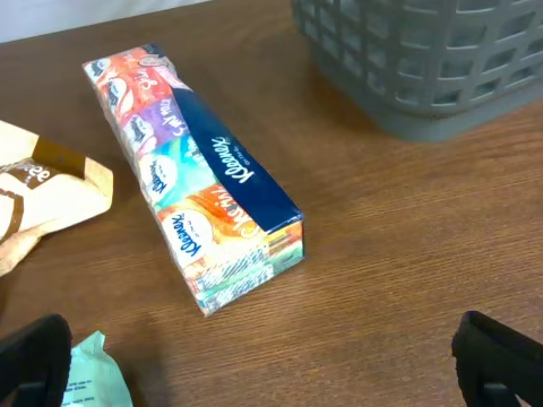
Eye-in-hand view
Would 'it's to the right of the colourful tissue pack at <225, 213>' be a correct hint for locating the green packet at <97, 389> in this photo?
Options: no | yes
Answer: no
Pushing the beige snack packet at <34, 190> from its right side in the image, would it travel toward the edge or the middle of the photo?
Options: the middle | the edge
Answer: the edge
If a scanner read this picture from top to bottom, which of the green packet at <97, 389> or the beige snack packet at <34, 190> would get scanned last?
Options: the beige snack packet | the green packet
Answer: the green packet
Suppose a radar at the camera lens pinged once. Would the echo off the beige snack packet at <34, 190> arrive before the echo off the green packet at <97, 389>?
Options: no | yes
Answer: no
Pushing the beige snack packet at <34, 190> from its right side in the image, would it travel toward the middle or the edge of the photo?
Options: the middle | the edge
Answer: the edge
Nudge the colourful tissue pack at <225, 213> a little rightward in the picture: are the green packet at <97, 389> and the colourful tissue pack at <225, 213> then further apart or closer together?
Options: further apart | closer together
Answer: further apart
